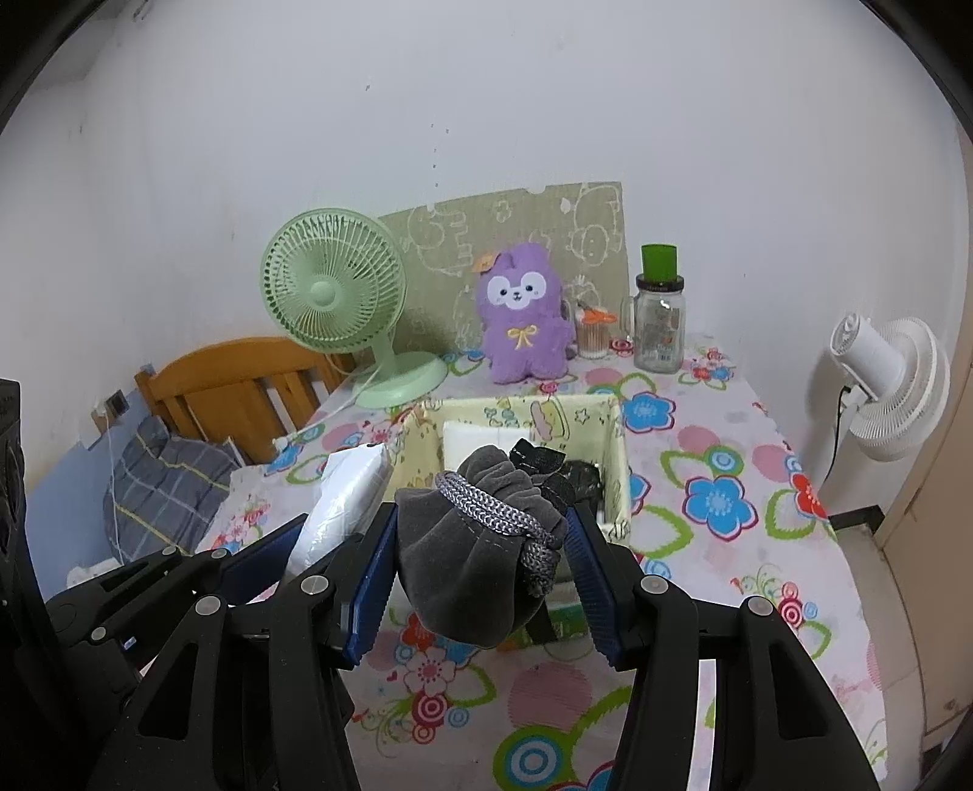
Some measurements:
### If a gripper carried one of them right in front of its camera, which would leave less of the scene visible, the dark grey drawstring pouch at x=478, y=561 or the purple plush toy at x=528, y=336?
the purple plush toy

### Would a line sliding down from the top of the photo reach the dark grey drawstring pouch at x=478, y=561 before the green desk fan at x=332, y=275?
no

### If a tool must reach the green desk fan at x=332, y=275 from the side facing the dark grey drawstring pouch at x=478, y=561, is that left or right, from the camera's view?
right

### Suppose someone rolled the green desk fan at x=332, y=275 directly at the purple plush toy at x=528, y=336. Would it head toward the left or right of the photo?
right

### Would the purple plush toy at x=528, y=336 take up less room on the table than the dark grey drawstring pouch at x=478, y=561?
no

